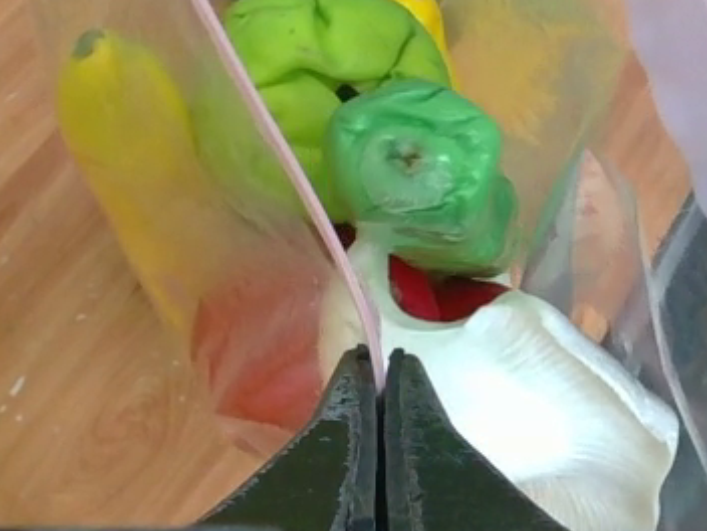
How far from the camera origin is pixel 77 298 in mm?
385

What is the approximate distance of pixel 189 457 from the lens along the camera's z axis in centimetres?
38.5

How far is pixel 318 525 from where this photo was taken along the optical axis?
7.8 cm

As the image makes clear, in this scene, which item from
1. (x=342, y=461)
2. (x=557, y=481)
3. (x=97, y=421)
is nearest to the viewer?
(x=342, y=461)

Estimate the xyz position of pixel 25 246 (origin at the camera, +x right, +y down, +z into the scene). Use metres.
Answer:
(-0.142, -0.008, 0.383)

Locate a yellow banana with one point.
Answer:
(123, 123)

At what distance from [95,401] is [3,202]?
96 millimetres

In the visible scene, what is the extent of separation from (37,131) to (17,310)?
0.081 meters

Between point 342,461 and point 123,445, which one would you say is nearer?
point 342,461

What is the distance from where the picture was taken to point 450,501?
3.34 inches

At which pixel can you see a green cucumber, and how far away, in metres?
(414, 159), 0.168 metres

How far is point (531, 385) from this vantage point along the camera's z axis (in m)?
0.173

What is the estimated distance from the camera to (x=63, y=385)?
0.376 m

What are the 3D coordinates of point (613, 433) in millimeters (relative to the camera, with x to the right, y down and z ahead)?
(53, 34, 174)

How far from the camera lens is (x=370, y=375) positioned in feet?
0.425

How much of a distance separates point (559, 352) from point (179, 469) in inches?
9.89

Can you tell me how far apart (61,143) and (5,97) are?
0.103 ft

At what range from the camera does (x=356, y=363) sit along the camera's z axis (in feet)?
0.440

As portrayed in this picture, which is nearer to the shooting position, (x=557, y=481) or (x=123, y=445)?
(x=557, y=481)
